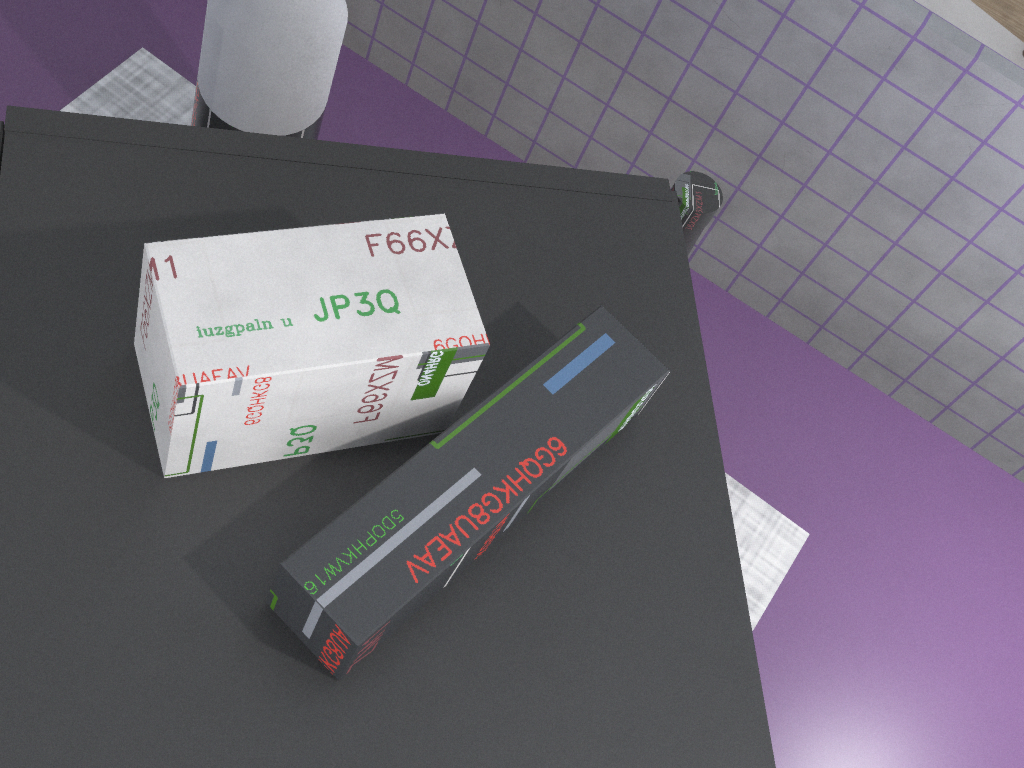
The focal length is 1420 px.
As seen in the photo, which lies farther from the camera: the box located at x=462, y=492 or the surface at x=199, y=123? the surface at x=199, y=123
how far away is the surface at x=425, y=670 from the camera in this shot 559 millimetres
What is the direct line distance between the box located at x=462, y=492 and the surface at x=677, y=591? 115 millimetres
What distance separates the surface at x=218, y=688 from the camera? 533 millimetres
depth from camera for the surface at x=103, y=449 567 millimetres
Camera distance of the surface at x=677, y=591? 608 millimetres
depth from camera for the surface at x=515, y=691 565 millimetres
